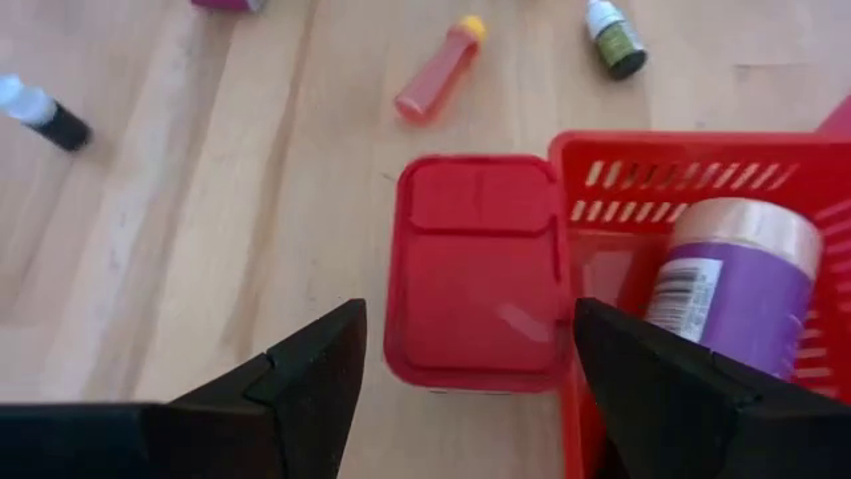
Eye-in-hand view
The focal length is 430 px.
(1) Turned a quarter turn counterclockwise, would the purple jar sit above the orange tube in the picture?
A. no
B. yes
Solution: B
(2) Was the camera aimed too far right to have the purple jar centred?
A. yes
B. no
Solution: B
(3) Assuming identical actual sizes, which would cover more pixels: the purple jar or the orange tube?
A. the purple jar
B. the orange tube
Solution: A
